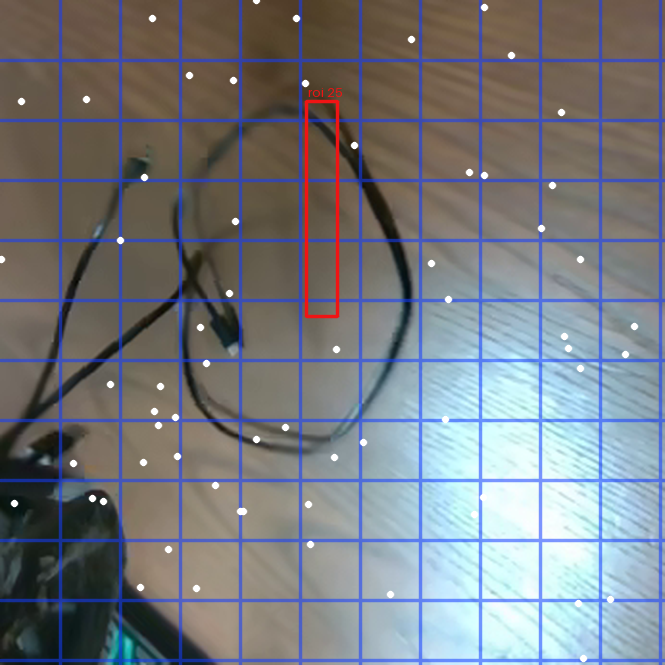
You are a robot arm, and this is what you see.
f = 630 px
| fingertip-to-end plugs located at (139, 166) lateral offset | 7 inches left |
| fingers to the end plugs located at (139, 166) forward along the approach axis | 14 inches |
